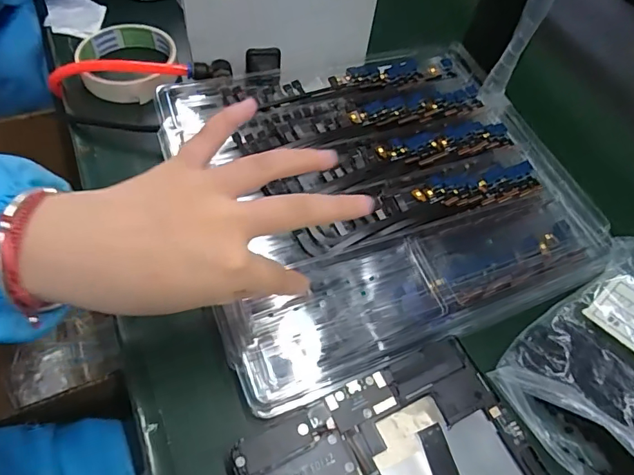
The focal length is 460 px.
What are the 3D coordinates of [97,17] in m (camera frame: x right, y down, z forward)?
(-0.219, -0.220, 0.464)

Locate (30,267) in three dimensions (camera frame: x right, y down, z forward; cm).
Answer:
(-12.4, 1.3, 20.1)

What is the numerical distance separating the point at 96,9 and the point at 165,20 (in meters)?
0.068

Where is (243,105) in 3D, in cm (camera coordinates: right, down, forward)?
(-3.7, -6.7, 23.7)

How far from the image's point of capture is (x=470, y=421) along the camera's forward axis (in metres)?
0.259

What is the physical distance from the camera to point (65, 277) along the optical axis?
20.5 cm

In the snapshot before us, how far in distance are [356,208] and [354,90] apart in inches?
6.44

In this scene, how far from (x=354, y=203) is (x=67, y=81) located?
0.310 m

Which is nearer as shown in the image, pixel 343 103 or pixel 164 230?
pixel 164 230

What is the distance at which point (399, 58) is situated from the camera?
0.401m

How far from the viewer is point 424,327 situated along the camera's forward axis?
284mm

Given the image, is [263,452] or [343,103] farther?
[343,103]

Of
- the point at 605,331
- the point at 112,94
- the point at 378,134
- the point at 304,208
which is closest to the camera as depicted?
the point at 304,208

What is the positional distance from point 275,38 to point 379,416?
0.310m

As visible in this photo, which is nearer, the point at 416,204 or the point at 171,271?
the point at 171,271

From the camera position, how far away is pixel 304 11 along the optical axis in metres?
0.376

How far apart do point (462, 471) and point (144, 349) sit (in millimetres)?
215

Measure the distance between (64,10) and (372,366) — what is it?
47.1cm

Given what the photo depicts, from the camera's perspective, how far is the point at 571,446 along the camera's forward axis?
27.8cm

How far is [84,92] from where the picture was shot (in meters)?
0.412

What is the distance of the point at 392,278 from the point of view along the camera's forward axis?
296mm

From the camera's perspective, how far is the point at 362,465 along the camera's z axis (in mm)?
241

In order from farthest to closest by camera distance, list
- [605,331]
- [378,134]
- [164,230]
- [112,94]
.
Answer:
[112,94]
[378,134]
[605,331]
[164,230]
